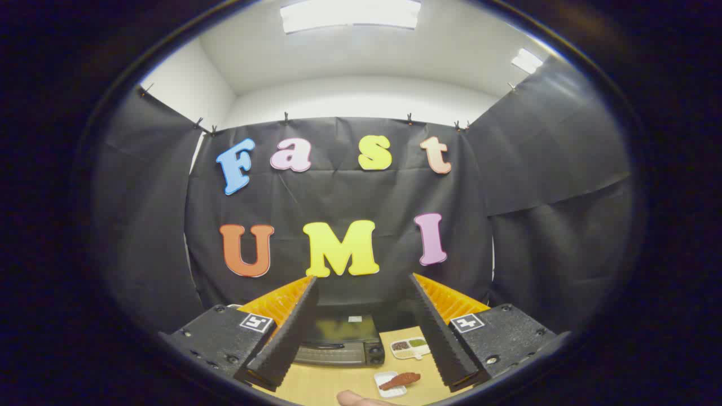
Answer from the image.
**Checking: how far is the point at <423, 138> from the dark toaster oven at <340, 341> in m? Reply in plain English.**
It comes to 1.297 m.

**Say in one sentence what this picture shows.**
A fisheye view from a gripper shows a light wooden table with a dark oven-like appliance and some food-like items, in front of black curtains decorated with colourful letters.

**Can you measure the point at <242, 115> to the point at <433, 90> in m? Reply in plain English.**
Straight line: 1.767 m.

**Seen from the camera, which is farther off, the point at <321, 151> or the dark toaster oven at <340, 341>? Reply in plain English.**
Looks like the point at <321, 151>.

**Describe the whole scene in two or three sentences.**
Black cloth hangs around a workspace, with colourful letters spelling "Fast UMI" on the back curtain and white walls and a lit ceiling above. Below, a light wooden table holds a dark appliance with a knob, a divided tray with green contents, and a reddish-brown item on a small white dish. Two gripper fingers with orange parts and black-and-white square markers reach in from the bottom.

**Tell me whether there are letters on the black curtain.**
Yes, there are colourful letters on it.

